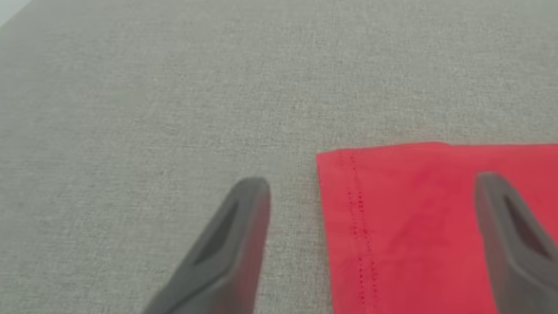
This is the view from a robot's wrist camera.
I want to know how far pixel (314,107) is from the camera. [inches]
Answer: 11.1in
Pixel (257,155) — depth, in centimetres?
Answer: 25.9cm
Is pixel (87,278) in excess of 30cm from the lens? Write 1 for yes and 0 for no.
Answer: 0
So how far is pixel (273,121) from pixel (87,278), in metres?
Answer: 0.113m
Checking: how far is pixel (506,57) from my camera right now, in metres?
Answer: 0.312m
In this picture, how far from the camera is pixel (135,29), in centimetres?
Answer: 35.4cm
